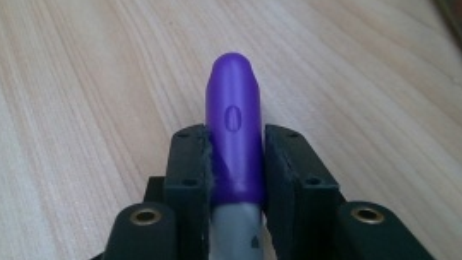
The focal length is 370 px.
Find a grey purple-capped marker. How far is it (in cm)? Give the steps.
Position in the image: (231, 93)
Edges: (209, 130), (261, 128)
Size in the image = √((261 - 209)² + (130 - 128)²) = 52 px
Actual size ≈ 1.3 cm
Distance = focal length · actual size / size in the image = 370 · 1.3 / 52 = 9.2 cm
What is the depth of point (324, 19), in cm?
15.4
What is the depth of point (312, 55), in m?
0.145
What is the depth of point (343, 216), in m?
0.066
